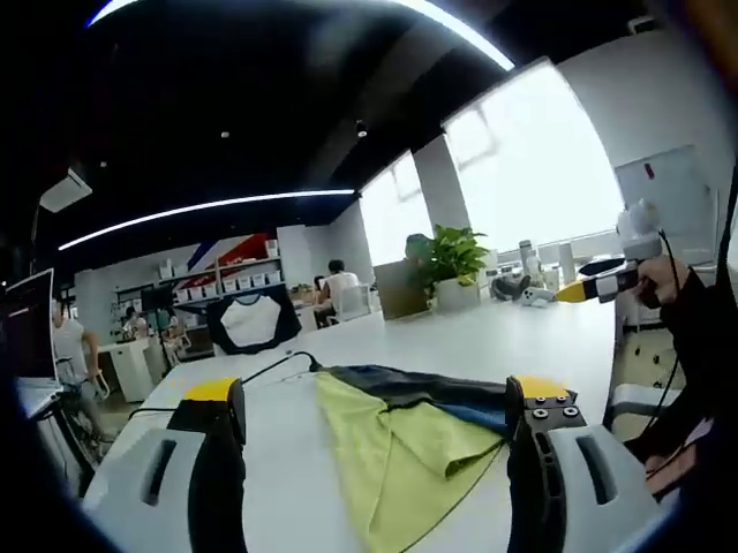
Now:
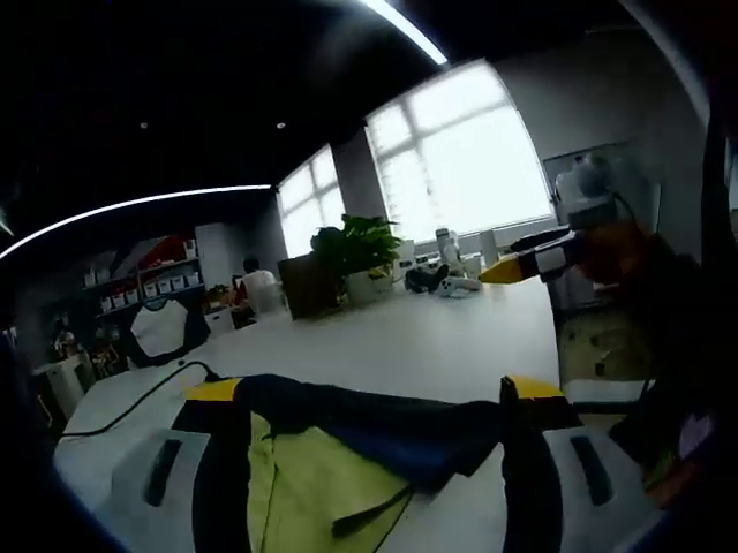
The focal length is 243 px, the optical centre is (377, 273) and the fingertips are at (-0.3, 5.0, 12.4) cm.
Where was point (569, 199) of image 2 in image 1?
[625, 235]
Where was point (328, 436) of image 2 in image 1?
[434, 408]
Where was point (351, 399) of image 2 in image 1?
[450, 383]
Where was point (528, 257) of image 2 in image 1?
[590, 282]
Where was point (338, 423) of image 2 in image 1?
[440, 399]
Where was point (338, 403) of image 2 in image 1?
[439, 386]
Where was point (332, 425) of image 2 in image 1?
[436, 401]
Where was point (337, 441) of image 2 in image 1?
[443, 412]
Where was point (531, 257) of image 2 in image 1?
[592, 282]
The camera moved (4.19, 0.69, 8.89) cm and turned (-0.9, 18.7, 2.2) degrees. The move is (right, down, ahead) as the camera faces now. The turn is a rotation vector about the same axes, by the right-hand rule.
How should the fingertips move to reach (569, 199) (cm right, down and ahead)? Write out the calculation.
In image 1: (625, 235)
Lens distortion: too large to triangulate
Depth by eye ≈ 19.6 cm
Right of the camera ≈ 21.1 cm
Down from the camera ≈ -8.1 cm
Offset = (right, down, depth) − fingertips = (21.1, -8.1, 19.6) − (-0.3, 5.0, 12.4) = (21.4, -13.1, 7.2) cm
Would closing now pinch that exact spot? no
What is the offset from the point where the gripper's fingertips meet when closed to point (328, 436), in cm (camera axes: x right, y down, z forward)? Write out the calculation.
In image 1: (434, 408)
Lens distortion: too large to triangulate
Depth by eye ≈ 21.4 cm
Right of the camera ≈ -5.3 cm
Down from the camera ≈ 17.4 cm
Offset = (right, down, depth) − fingertips = (-5.3, 17.4, 21.4) − (-0.3, 5.0, 12.4) = (-5.0, 12.4, 9.0) cm
Would closing now pinch that exact spot? no
